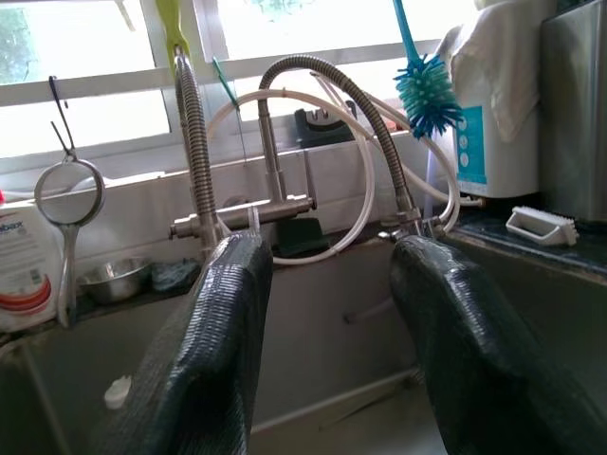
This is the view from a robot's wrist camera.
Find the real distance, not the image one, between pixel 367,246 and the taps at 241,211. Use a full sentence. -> In the real scene, pixel 367,246 and the taps at 241,211 are separated by 179 mm, point to point.
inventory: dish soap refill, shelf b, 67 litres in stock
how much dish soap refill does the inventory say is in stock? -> 67 litres
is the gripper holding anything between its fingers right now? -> no, it doesn't look like there's anything held between its fingers.
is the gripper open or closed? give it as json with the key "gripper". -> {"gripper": "open"}
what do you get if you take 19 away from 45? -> 26
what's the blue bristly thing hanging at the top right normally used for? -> it's normally used for scrubbing the inside of bottles and similar containers.
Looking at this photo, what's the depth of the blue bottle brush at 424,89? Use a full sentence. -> The z-distance from the camera to the blue bottle brush at 424,89 is 414 mm.
